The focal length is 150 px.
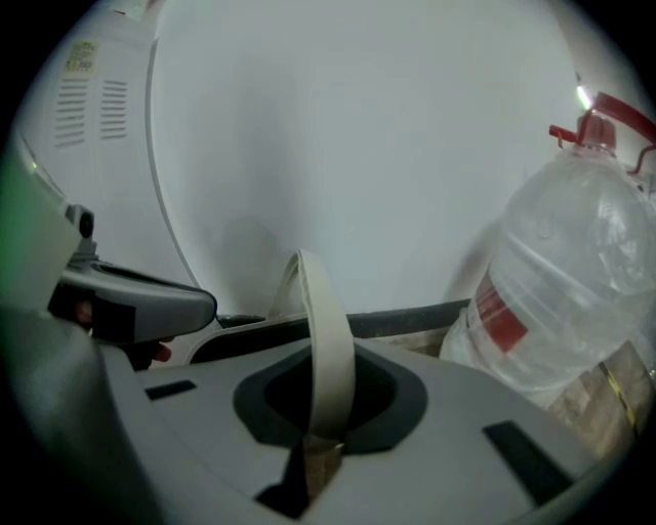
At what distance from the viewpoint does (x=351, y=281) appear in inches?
11.65

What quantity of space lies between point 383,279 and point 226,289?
0.35 m

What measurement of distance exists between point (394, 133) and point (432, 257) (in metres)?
0.22

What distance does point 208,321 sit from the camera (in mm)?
90

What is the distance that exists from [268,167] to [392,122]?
18.6 centimetres

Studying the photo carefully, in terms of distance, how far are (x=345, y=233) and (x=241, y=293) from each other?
26.7 centimetres

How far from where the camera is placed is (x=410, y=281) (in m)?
0.29

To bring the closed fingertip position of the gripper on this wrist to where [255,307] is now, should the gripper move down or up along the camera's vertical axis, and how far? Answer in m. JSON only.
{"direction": "down", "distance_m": 0.056}

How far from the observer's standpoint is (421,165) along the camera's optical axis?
0.19 metres

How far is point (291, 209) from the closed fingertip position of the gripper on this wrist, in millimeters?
188

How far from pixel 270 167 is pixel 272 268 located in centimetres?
17.4

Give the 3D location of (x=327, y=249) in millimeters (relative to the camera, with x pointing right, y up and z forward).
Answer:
(-7, 20, 263)

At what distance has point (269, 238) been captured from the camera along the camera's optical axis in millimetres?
252

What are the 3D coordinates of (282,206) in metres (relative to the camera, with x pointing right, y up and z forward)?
(-0.076, 0.085, 0.225)

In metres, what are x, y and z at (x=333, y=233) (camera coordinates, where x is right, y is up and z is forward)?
(0.003, 0.046, 0.247)

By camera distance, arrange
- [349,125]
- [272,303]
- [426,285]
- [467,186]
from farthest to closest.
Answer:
[272,303] → [426,285] → [467,186] → [349,125]

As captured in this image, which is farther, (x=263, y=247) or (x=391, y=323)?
(x=391, y=323)

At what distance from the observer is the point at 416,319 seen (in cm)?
34.1

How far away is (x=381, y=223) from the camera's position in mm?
236

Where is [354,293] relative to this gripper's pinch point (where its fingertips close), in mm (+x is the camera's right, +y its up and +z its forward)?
(53, -14, 206)

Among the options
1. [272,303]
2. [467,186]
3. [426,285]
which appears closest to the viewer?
[467,186]

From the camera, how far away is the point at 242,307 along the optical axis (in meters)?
0.34

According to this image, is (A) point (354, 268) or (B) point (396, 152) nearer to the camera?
(B) point (396, 152)

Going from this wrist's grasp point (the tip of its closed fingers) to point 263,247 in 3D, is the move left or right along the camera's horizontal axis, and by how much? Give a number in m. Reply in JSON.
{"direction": "left", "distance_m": 0.113}

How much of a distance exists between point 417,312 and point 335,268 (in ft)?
0.76

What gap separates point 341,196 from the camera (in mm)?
217

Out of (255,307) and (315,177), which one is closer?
(315,177)
